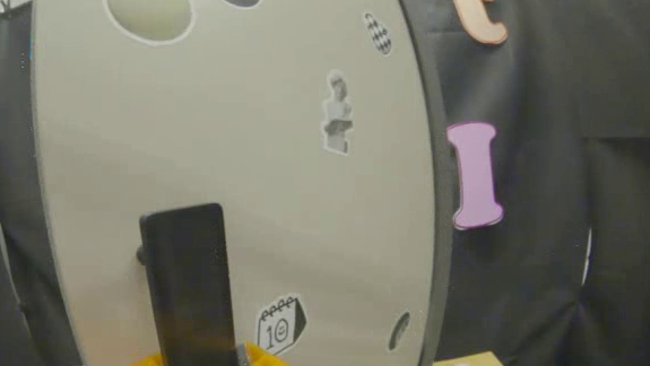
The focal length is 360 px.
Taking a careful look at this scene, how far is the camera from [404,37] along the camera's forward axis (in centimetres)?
36.7

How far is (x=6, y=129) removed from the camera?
0.77m

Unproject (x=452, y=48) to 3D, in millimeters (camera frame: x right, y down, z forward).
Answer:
(397, -429, 925)

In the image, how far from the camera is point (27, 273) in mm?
770

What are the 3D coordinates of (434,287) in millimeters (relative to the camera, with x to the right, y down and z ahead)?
(141, 137, 412)

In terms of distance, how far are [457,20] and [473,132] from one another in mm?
372

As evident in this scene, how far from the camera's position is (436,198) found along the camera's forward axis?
0.40 meters

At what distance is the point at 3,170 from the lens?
2.506ft

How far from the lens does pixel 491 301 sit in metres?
1.01

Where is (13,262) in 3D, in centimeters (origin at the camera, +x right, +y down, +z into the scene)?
(-90.5, 27.1, 76.1)

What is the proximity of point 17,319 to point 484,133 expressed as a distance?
148.8 cm

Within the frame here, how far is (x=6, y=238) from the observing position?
759 millimetres

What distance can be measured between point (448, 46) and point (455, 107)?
199mm

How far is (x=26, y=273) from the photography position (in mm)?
770

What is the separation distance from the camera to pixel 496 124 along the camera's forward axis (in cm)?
94.6
